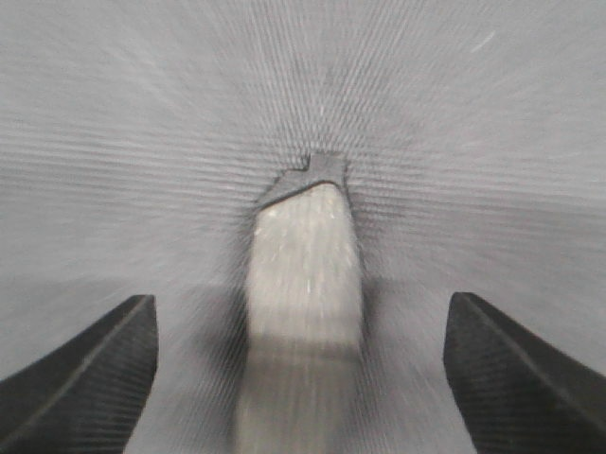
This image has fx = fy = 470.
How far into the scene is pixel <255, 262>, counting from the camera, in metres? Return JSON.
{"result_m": 0.155}
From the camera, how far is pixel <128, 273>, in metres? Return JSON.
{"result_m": 0.166}
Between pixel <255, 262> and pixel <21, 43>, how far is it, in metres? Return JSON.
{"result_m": 0.104}
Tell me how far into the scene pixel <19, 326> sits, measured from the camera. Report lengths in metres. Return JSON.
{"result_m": 0.171}
